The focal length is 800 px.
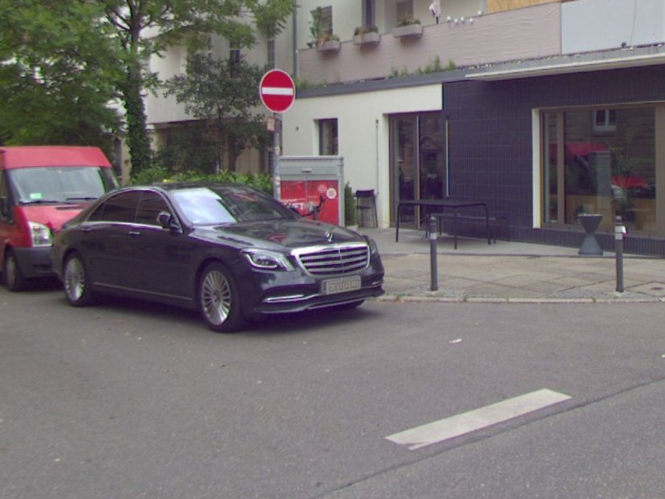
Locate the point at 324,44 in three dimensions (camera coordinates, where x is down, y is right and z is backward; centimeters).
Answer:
(-478, -17, -1899)

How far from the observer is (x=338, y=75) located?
19001 millimetres

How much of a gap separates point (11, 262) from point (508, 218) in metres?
8.38

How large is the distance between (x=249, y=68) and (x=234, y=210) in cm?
1251

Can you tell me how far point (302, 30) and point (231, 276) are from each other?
56.0 feet

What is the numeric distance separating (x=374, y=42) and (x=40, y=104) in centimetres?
859

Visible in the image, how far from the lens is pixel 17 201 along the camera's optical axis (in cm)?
1246

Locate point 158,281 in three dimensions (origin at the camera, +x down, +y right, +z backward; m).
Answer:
(0.32, -1.89, -9.02)

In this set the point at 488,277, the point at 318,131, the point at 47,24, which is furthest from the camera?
the point at 318,131

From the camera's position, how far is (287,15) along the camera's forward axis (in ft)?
80.0

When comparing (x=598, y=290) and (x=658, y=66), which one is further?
(x=658, y=66)

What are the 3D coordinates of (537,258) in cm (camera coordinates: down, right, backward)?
(13, 308, -1179)

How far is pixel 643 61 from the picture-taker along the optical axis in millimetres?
11970

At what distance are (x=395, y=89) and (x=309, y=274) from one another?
9878mm

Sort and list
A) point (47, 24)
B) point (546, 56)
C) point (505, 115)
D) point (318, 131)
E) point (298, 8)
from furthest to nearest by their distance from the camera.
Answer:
point (298, 8), point (318, 131), point (47, 24), point (505, 115), point (546, 56)

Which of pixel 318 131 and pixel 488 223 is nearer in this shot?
pixel 488 223

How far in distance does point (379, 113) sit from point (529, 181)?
177 inches

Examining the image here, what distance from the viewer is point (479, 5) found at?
17.8m

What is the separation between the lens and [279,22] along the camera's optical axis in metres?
23.1

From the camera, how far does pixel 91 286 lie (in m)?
10.3

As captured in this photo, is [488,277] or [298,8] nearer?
[488,277]

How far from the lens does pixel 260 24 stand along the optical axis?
86.2 feet

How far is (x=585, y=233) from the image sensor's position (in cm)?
1326
